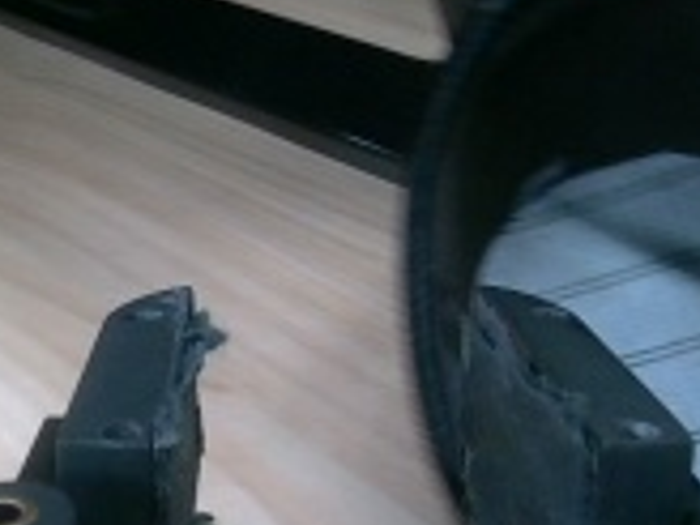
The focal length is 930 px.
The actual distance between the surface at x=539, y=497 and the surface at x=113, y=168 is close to 214 mm.
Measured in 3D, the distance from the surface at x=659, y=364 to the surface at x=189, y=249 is 127 mm.
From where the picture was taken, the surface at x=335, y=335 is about 223 mm away.
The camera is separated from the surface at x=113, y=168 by 272 mm.
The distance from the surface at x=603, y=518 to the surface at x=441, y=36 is 199 mm.
